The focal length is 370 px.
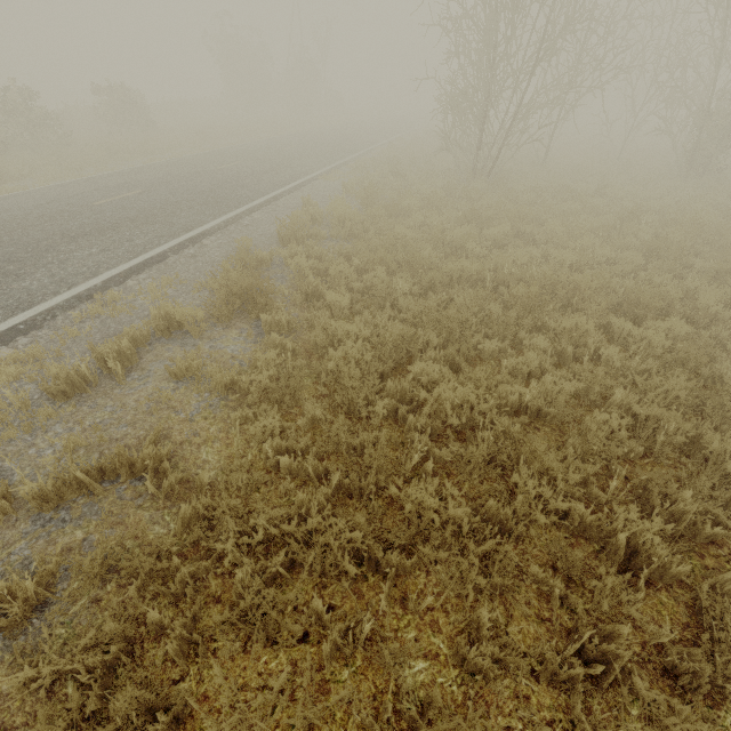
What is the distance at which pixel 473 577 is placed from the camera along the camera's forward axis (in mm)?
2461

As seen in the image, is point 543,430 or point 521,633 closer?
point 521,633

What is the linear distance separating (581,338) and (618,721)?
4.40 metres

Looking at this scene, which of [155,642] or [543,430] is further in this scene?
[543,430]

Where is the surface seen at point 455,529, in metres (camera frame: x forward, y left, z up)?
(3.06, -0.75, -1.37)

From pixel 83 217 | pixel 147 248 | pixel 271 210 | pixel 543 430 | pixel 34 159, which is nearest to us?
pixel 543 430

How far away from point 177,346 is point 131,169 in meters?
13.3

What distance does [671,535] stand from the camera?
11.1ft

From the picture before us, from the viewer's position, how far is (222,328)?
5699 mm

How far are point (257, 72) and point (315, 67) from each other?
5.86m

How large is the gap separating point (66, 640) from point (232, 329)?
13.0 ft

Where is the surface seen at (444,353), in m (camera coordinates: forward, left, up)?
(5.04, -1.10, 0.17)

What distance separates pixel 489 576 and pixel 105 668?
110 inches

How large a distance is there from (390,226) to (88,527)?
8427 millimetres

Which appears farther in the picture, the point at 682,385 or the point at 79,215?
the point at 79,215

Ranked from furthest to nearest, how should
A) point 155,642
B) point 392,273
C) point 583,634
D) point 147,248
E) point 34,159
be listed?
point 34,159 → point 147,248 → point 392,273 → point 155,642 → point 583,634

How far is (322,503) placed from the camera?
126 inches

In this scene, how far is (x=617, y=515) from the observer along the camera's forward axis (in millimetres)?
3092

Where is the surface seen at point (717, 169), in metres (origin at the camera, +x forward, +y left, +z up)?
(15.84, -15.27, 8.49)

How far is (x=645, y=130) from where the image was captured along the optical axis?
32656 millimetres

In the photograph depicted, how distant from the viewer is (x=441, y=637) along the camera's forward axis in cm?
273
